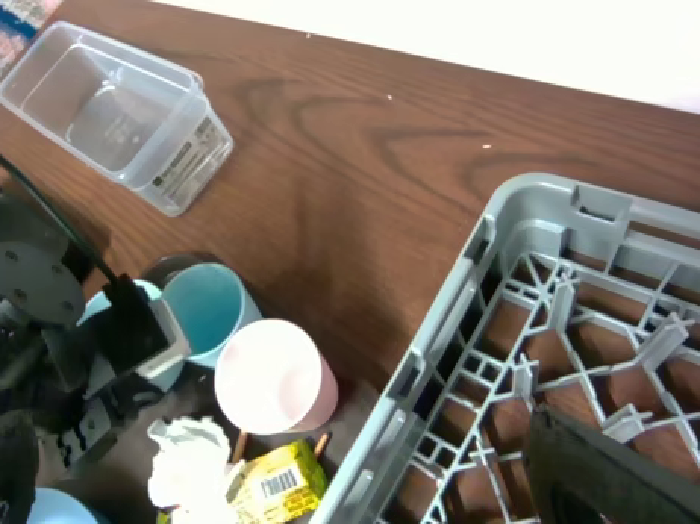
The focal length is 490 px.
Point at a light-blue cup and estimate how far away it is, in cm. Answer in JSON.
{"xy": [208, 300], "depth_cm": 39.8}
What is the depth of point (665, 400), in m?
0.297
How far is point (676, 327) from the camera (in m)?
0.245
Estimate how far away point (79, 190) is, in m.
0.630
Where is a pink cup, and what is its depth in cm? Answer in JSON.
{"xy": [276, 386], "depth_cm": 34.0}
